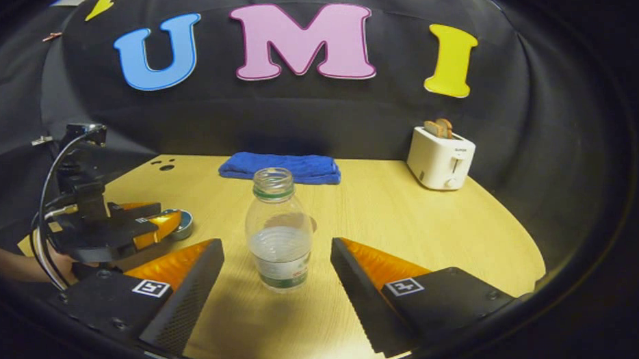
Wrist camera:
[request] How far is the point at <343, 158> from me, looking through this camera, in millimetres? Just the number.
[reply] 773
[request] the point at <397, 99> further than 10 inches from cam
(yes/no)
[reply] yes
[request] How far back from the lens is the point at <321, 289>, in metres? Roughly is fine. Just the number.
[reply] 0.29
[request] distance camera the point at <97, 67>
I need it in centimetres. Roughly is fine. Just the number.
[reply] 39
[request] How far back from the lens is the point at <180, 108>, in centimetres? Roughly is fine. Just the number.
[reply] 63
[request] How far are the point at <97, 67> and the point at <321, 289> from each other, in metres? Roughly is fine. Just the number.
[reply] 1.00
